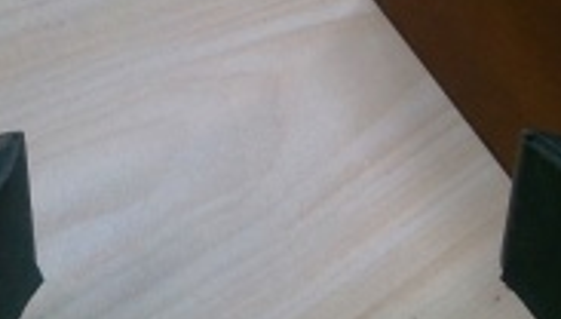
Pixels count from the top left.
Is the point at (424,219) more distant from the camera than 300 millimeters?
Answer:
nope
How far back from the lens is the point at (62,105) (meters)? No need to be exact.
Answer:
0.16 meters
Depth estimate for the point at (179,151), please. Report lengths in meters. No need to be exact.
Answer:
0.16 meters
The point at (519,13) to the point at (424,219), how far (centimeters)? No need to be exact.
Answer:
6 centimeters
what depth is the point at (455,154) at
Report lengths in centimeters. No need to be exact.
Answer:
19 centimeters
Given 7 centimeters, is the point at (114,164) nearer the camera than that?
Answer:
nope
